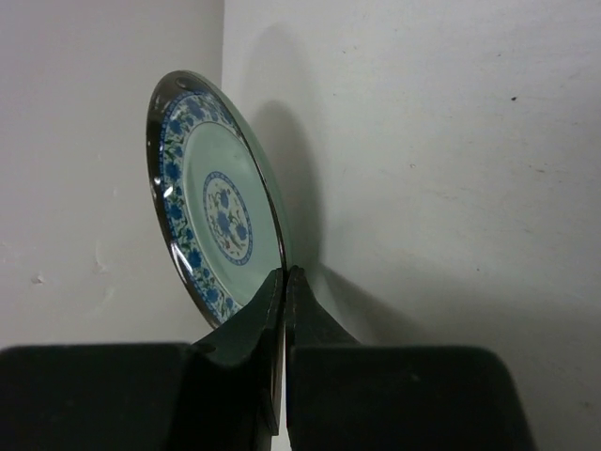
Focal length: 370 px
How much deeper does the spot at pixel 168,318 sit in the image than the spot at pixel 194,109? I need it in centimeters. -> 26.2 centimetres
Pick the nearer of the spot at pixel 40,135 and the spot at pixel 190,280. -> the spot at pixel 190,280
In this picture, how far from the camera is the spot at pixel 91,196? I need it in centimeters. -> 36.9 centimetres
Is the spot at pixel 183,276 less than 60 centimetres away from where the picture was taken? Answer yes or no. -> yes
So how far away from us is the spot at pixel 198,102 in this picture? I need it in centimeters. -> 18.2 centimetres
